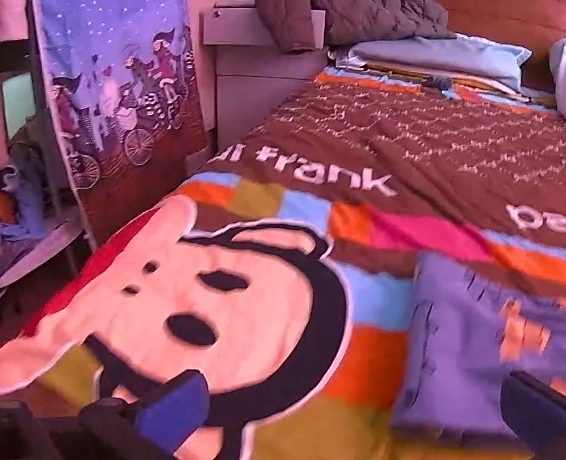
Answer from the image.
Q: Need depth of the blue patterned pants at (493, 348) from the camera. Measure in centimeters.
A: approx. 31.1 cm
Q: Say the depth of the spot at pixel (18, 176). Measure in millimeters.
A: approx. 999 mm
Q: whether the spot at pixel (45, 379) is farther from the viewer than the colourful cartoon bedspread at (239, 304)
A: no
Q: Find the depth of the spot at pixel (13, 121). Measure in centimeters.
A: approx. 122.7 cm
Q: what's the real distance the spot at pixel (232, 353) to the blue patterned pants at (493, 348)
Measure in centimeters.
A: approx. 19.6 cm
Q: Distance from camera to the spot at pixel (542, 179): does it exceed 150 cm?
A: no
